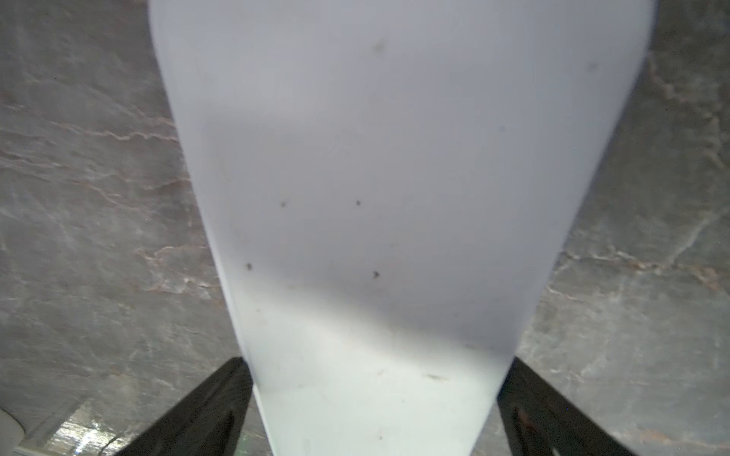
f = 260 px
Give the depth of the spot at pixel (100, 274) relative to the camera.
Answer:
11.3 centimetres or so.
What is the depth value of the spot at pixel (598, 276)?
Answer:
I'd estimate 9.8 centimetres.
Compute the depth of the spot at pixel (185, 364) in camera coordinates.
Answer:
14.0 centimetres, roughly.
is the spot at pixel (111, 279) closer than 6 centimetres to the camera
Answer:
No.
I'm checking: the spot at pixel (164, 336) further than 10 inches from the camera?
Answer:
No.
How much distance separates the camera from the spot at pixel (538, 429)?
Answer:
7.2 centimetres or so.
